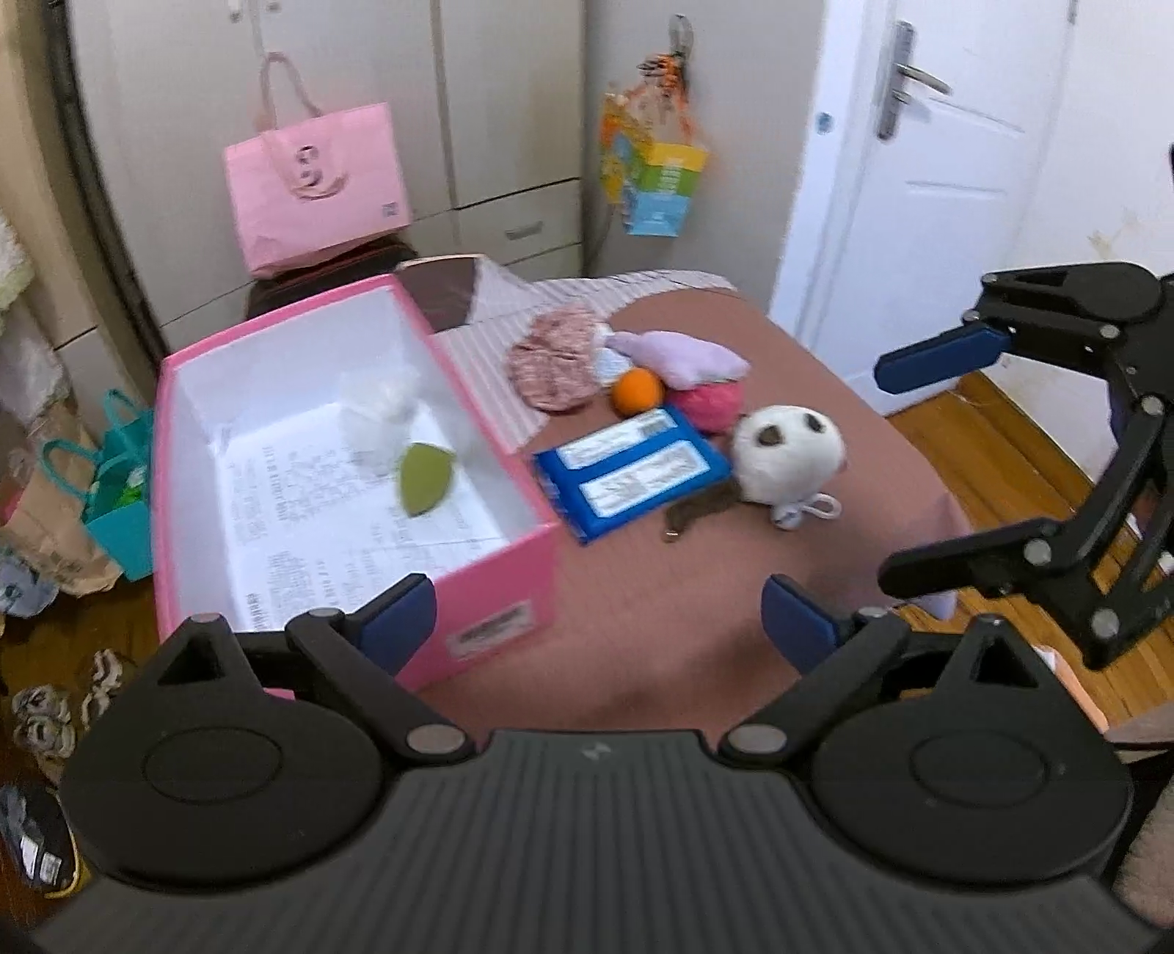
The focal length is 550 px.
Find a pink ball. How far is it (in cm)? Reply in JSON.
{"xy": [709, 406], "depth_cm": 42.5}
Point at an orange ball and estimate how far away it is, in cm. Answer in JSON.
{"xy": [637, 391], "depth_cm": 43.2}
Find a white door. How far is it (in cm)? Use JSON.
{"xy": [918, 162], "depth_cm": 78.7}
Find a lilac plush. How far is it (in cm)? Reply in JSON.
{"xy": [687, 357], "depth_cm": 43.3}
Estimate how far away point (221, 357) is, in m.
0.360
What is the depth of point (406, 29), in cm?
76.7
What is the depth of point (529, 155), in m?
1.130
